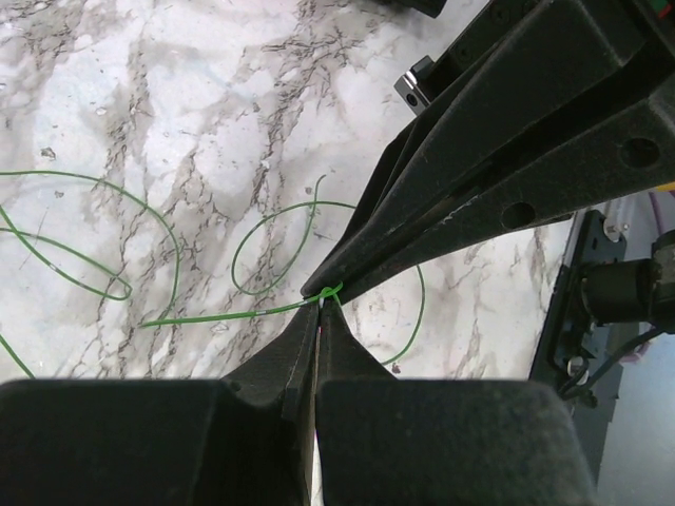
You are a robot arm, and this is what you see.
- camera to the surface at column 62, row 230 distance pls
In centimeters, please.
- About 24.0 cm.
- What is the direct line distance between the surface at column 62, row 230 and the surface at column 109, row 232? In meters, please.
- About 0.024 m.
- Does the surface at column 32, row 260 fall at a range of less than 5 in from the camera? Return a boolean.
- False
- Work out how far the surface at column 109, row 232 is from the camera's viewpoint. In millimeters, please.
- About 251 mm.
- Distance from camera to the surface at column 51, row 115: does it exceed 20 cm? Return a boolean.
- True
